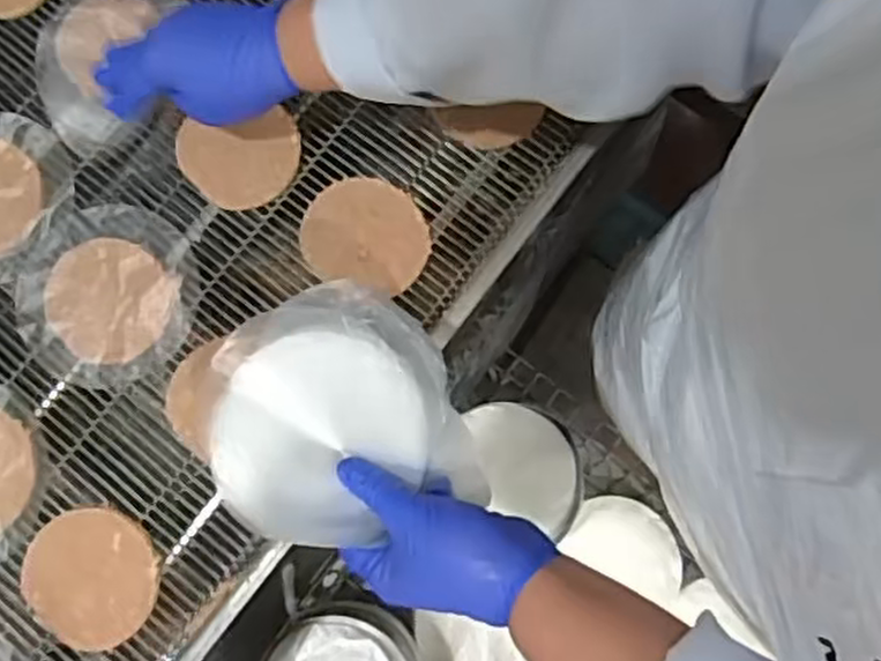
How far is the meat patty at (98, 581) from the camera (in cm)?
53.1
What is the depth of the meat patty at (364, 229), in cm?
56.5
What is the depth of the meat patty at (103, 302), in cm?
56.7
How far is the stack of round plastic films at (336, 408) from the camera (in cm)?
48.5
